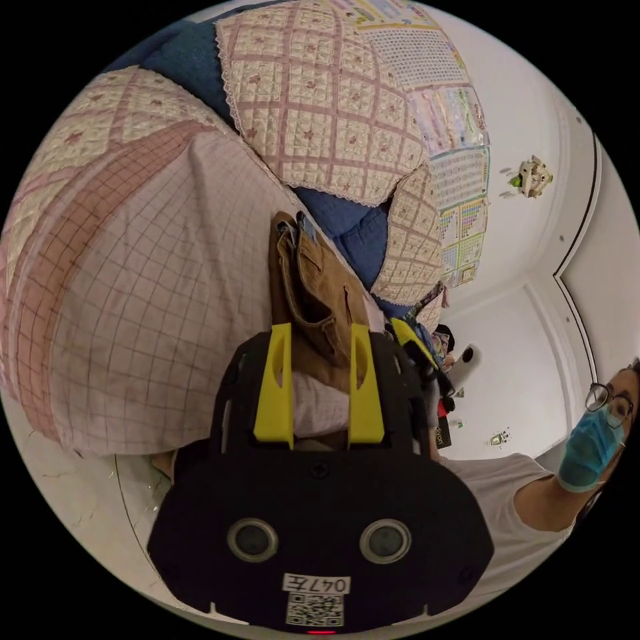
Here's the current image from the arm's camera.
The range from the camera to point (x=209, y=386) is 0.25 m.
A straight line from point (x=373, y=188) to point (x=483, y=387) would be 4.87 m long.
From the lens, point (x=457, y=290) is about 3.68 m away.
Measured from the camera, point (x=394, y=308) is 2.14 m away.
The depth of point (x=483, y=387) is 3.40 m.
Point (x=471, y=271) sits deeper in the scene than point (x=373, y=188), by 2.12 m.
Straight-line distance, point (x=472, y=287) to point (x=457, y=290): 0.49 m.
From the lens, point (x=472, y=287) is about 3.65 m away.
